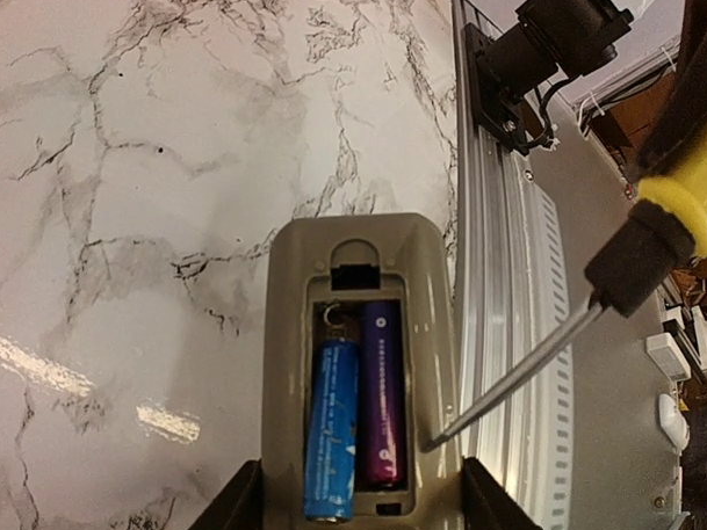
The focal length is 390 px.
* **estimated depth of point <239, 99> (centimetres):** 17.0
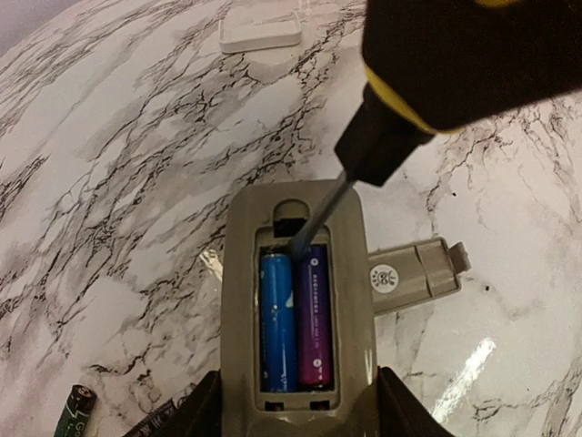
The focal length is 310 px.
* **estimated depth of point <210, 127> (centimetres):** 14.8
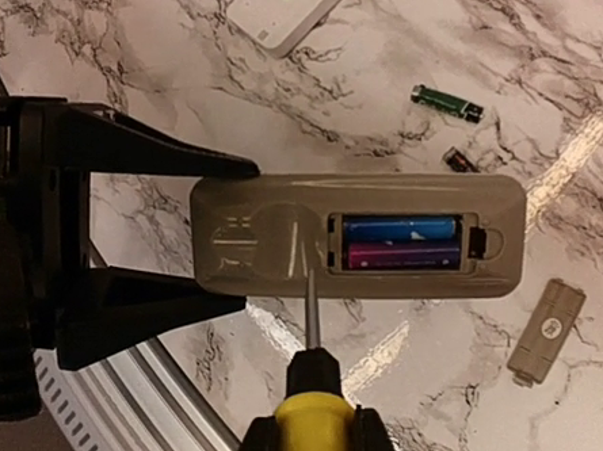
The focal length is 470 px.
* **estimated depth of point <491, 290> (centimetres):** 17.1
